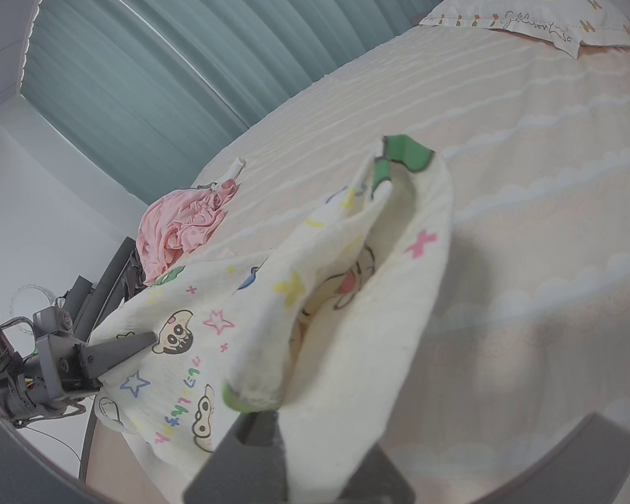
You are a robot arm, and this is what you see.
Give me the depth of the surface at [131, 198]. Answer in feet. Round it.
6 feet
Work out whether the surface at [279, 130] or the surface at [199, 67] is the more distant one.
the surface at [199, 67]
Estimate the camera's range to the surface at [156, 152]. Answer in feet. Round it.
5 feet
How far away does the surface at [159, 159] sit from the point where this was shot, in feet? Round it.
5 feet
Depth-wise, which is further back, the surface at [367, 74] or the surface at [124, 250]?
the surface at [124, 250]
